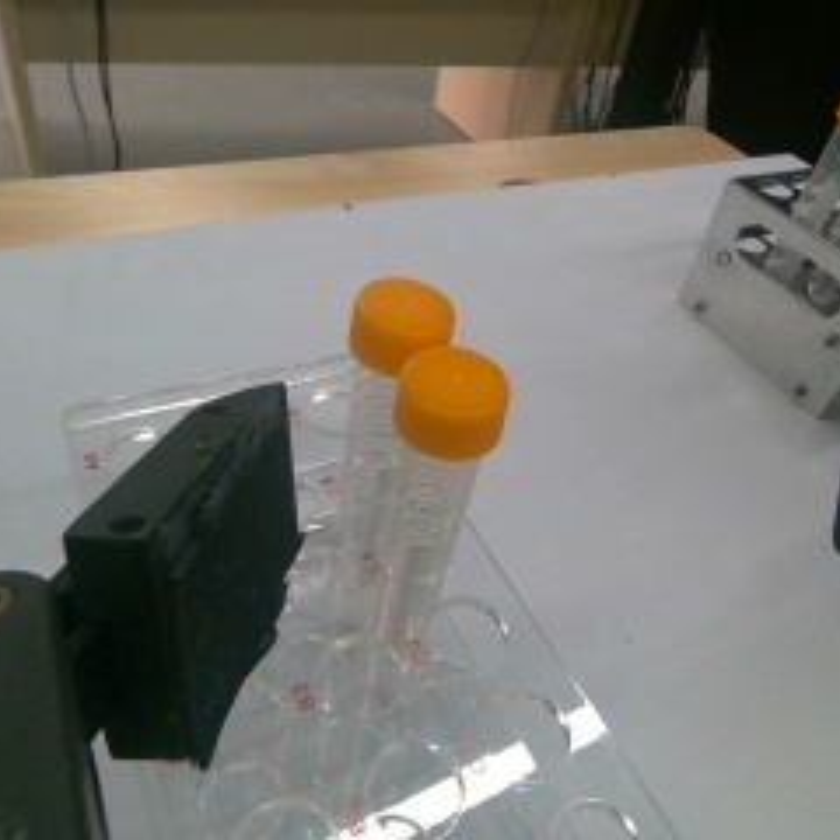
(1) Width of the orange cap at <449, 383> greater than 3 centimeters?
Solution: No
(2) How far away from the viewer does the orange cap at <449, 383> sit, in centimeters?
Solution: Along the camera's viewing axis, the orange cap at <449, 383> is 13.8 centimeters out.
